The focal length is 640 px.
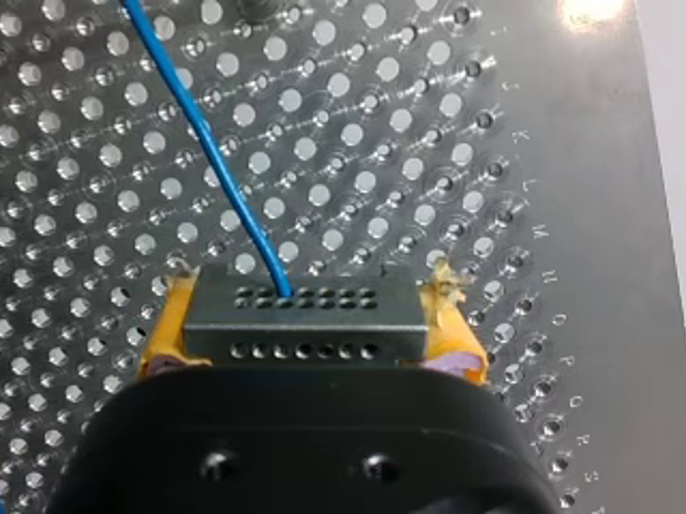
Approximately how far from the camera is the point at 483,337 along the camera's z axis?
0.294 metres

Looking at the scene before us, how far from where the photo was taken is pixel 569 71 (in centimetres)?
26.3

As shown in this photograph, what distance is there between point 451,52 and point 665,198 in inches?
4.46

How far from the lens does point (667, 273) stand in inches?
11.61

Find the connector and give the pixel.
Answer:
(301, 307)

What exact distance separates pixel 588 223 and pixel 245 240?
147 mm

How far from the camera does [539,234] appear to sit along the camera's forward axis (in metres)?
0.281

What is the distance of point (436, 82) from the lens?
0.260 m

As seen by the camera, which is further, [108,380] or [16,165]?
[108,380]

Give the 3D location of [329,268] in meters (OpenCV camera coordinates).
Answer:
(-0.006, 0.005, 0.281)

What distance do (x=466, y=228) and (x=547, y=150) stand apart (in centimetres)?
4.5

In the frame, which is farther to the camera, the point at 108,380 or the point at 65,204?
the point at 108,380

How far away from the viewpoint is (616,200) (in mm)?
283

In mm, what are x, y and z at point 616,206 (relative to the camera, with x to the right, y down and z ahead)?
(116, -21, 284)

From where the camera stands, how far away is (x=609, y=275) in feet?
0.962

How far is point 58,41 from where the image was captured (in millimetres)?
256

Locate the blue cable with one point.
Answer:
[217, 161]

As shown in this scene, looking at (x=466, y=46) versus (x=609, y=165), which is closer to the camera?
(x=466, y=46)

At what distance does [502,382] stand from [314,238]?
0.362 feet
